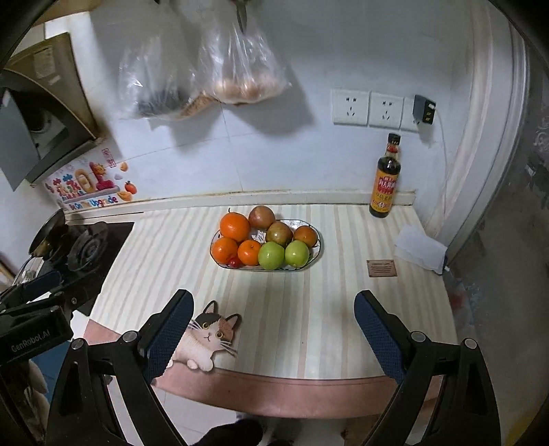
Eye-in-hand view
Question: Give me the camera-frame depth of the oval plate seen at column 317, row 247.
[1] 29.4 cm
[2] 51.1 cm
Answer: [2]

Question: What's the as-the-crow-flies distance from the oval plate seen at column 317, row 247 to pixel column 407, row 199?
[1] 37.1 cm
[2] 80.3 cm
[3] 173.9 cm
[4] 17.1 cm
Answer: [1]

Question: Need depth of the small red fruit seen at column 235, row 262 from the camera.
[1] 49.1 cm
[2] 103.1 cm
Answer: [1]

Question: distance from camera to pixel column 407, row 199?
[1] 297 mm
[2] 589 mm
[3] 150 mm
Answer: [2]

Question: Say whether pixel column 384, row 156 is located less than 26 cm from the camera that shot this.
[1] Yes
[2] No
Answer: [2]

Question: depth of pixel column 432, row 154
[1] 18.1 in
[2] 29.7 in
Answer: [1]

